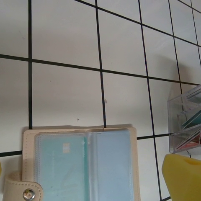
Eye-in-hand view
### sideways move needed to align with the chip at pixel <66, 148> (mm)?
left 16

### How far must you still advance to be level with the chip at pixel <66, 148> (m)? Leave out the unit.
0.074

